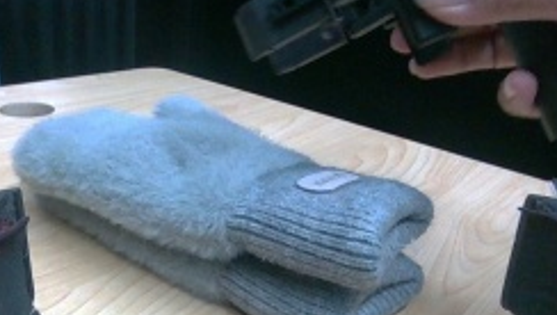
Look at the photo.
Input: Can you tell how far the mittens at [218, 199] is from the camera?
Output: 215 millimetres
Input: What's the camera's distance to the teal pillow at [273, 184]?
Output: I can't see the teal pillow here.
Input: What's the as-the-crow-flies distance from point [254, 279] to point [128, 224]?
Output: 68 millimetres
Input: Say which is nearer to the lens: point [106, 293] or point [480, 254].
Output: point [106, 293]
